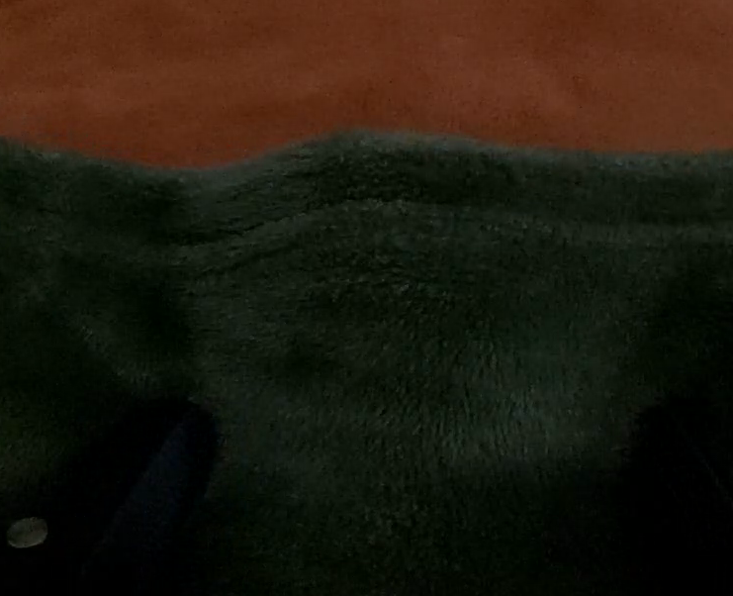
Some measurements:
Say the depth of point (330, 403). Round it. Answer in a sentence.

The camera is 5 inches from point (330, 403).

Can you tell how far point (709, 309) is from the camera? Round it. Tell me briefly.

About 5 inches.

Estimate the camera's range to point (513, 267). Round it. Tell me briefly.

5 inches, roughly.

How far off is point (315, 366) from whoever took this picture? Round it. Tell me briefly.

Estimated at 5 inches.

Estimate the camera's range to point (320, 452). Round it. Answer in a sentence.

It's 5 inches away.

